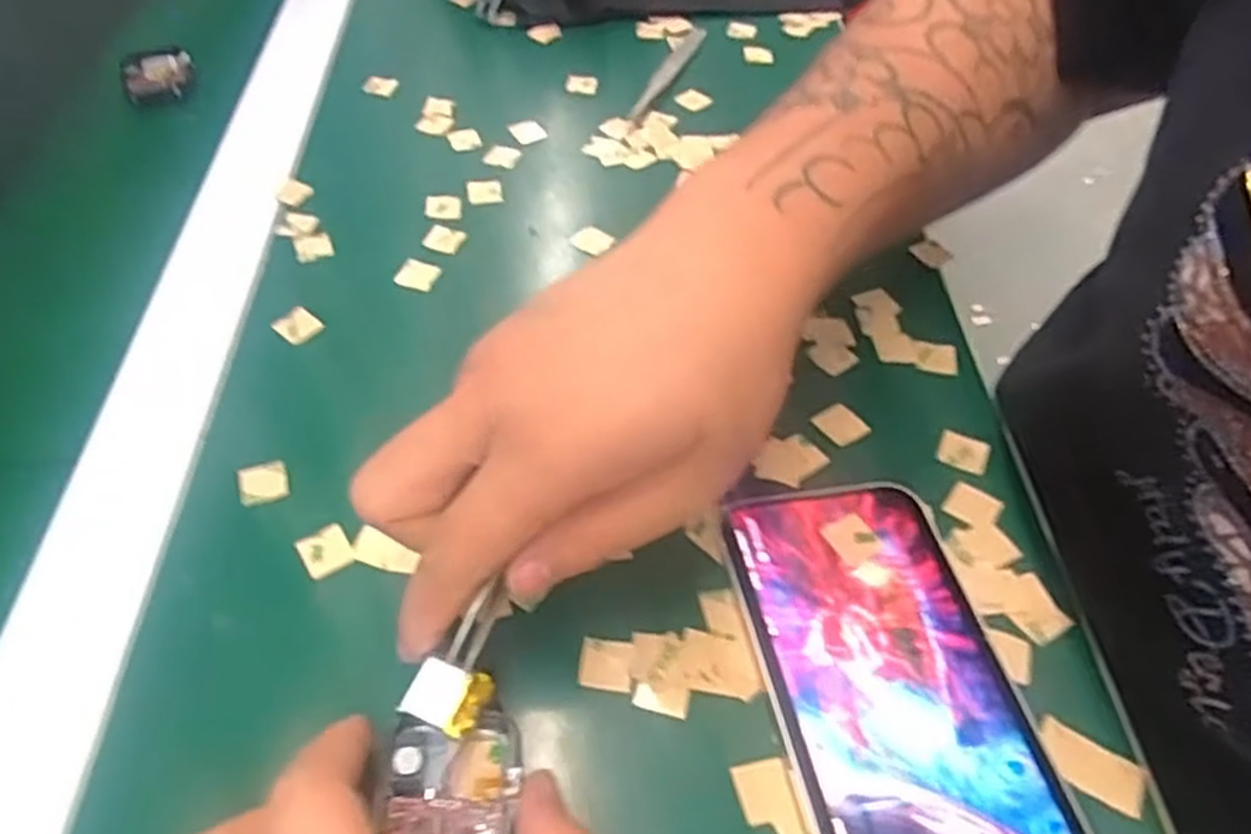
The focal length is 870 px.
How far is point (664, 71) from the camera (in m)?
0.476
